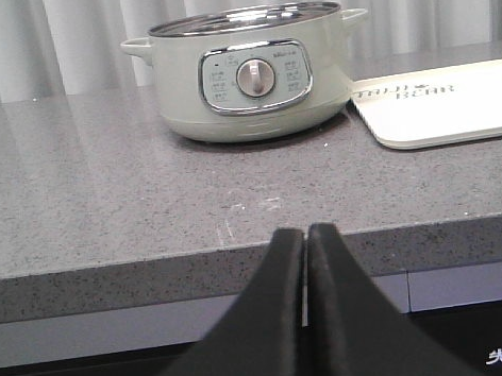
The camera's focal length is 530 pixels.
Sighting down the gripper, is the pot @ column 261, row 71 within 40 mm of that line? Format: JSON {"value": false}
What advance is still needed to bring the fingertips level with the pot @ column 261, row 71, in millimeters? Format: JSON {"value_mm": 421}
